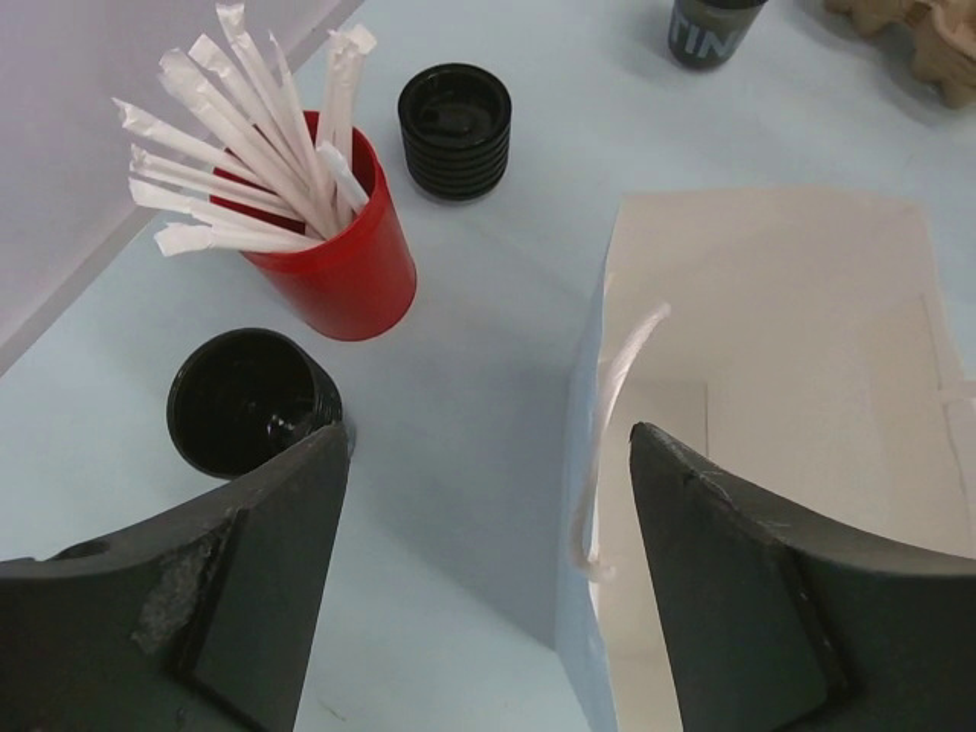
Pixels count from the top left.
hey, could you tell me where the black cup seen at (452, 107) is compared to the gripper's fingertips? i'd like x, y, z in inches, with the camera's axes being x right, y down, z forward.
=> -1.3, -9.2, 13.3
